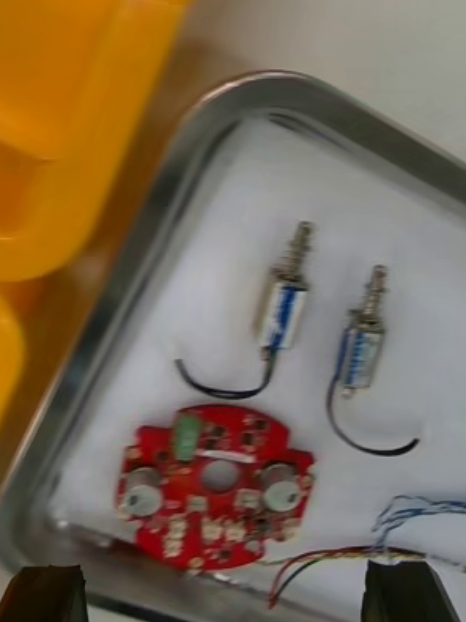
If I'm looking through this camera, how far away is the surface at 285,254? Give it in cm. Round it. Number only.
25
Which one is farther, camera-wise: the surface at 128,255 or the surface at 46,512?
surface at 46,512
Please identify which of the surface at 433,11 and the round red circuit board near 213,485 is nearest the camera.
surface at 433,11
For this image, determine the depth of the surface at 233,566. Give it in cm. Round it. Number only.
31
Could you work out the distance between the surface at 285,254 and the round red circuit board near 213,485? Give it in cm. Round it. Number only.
12
